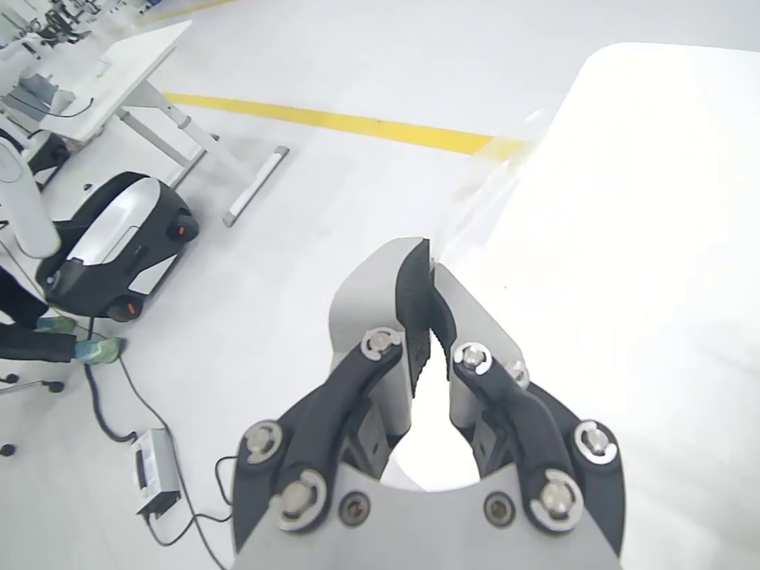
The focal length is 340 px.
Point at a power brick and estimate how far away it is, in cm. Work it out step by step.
Position in the image: (154, 471)
Edge pixels: (152, 428), (159, 516)
Size in pixels = sqrt((159 - 152)^2 + (516 - 428)^2) = 88 px
Actual size: about 27.9 cm
Depth = focal length * actual size / size in pixels = 340 * 27.9 / 88 = 107.8 cm
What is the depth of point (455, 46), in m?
1.624
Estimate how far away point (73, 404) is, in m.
1.412
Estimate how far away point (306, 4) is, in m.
2.520
